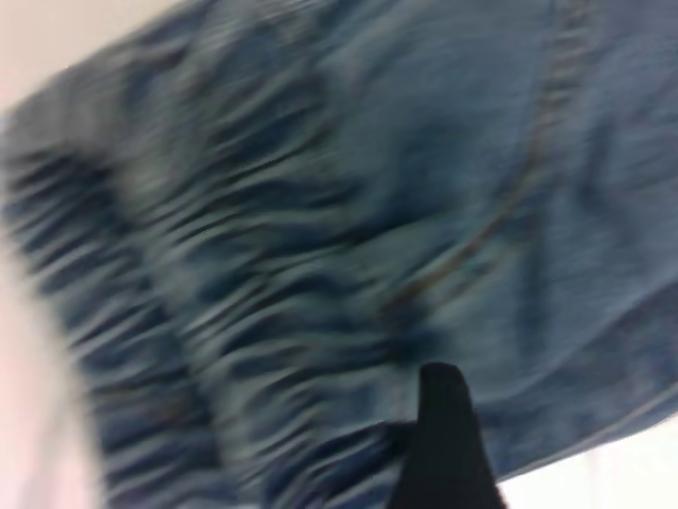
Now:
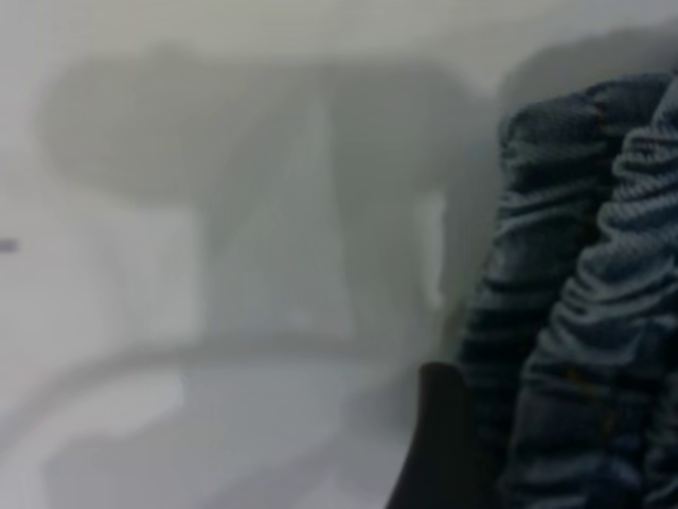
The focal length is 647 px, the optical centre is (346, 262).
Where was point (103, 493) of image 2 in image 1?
out of view
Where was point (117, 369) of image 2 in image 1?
out of view
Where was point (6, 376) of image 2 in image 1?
out of view
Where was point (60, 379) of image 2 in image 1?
out of view
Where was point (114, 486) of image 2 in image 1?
out of view
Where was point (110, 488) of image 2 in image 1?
out of view
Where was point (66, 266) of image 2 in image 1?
out of view
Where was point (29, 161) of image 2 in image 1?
out of view
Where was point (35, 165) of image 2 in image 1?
out of view
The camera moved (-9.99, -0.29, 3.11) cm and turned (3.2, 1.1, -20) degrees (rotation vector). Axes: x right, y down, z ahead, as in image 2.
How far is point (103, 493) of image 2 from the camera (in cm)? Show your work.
Match in image 1: out of view, so can't triangulate
Depth ≈ 13.0 cm
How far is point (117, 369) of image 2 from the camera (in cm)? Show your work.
Match in image 1: out of view, so can't triangulate
Depth ≈ 13.2 cm
